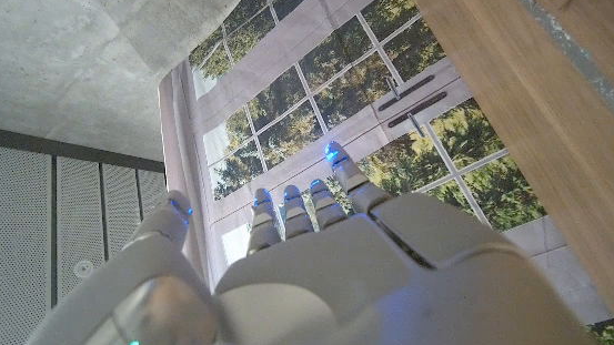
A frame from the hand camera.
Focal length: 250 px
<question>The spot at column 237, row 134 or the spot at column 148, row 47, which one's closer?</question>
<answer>the spot at column 237, row 134</answer>
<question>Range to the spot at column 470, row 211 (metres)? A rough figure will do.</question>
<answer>0.48m</answer>
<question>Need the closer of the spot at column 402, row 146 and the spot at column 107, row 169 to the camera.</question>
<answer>the spot at column 402, row 146</answer>
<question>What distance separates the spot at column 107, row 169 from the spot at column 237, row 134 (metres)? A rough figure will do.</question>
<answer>1.02m</answer>
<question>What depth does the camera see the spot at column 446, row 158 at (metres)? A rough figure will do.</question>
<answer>0.51m</answer>
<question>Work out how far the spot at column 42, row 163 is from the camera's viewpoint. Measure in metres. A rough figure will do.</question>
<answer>1.05m</answer>
